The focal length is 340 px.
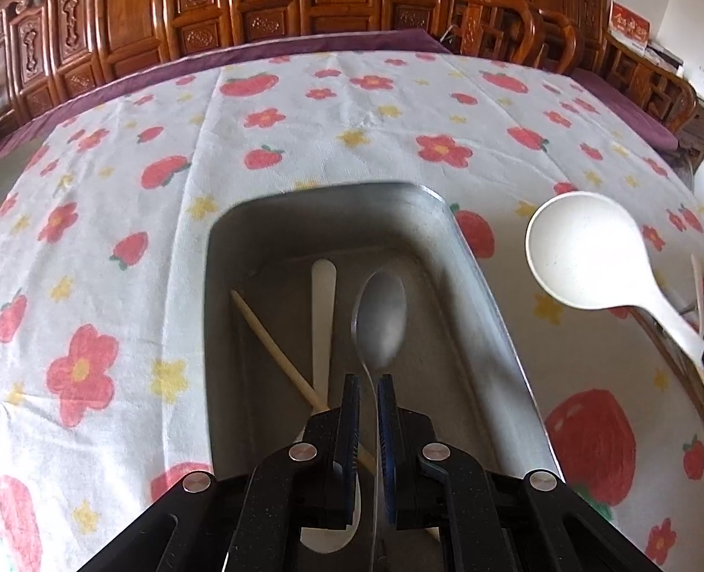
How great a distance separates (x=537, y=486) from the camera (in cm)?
5.9

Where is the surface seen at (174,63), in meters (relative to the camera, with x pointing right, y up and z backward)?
(-0.555, 0.689, -0.794)

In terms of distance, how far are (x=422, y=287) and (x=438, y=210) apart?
5.1cm

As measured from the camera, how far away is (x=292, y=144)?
0.962 ft

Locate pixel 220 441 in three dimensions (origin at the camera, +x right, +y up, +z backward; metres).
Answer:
(-0.049, -0.057, -0.111)

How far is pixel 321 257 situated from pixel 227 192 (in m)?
0.108

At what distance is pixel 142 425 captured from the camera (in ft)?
0.499

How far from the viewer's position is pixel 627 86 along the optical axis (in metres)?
0.877

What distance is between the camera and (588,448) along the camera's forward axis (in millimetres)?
146

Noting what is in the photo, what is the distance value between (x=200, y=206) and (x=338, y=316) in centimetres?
14.7

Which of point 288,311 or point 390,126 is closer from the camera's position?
point 288,311

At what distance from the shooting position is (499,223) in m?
0.243

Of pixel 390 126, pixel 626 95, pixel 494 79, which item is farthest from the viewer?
pixel 626 95

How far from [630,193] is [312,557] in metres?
0.446

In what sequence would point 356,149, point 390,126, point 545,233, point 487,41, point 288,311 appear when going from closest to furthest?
point 545,233, point 288,311, point 356,149, point 390,126, point 487,41

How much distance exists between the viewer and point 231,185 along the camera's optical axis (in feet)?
0.853

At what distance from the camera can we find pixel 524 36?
53.1cm

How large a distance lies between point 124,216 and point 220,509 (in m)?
0.268

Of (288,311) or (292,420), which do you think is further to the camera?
(288,311)

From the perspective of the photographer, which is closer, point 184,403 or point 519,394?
point 519,394

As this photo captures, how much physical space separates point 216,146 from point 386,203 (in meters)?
0.205

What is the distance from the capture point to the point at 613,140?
367mm

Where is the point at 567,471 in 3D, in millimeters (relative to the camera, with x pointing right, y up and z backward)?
(117, -101, -140)
